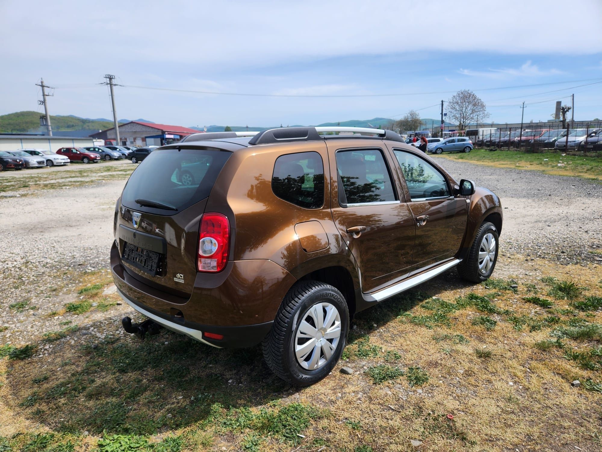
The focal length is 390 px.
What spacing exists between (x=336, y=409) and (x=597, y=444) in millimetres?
1599

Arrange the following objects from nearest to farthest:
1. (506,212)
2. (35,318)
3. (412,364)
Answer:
(412,364) → (35,318) → (506,212)

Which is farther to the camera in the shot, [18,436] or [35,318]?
[35,318]

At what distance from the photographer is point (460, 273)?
194 inches

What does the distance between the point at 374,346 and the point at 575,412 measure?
150cm

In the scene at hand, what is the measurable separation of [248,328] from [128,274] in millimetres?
1258

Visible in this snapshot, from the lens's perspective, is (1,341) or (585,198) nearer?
(1,341)

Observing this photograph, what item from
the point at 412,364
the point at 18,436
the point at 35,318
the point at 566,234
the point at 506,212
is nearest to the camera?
the point at 18,436

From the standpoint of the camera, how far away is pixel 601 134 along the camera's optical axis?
24.4 meters

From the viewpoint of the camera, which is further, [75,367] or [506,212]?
[506,212]

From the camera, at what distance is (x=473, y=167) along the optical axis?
22859mm

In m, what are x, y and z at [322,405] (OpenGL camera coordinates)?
(0.15, -1.28, -2.82)

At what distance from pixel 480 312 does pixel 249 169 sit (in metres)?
3.03

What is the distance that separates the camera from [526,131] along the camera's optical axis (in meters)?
40.5

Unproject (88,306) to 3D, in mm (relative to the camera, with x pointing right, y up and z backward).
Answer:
(-2455, -932, -4559)

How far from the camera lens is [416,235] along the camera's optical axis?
384 cm

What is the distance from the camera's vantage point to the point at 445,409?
2734 millimetres

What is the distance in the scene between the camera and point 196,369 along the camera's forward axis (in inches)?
129

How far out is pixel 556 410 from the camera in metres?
2.71

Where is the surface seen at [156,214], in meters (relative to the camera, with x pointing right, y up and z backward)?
(-1.04, 0.09, -2.84)

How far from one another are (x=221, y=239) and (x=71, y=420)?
1633mm

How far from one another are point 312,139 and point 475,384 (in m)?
2.29

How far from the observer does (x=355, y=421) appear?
8.69 feet
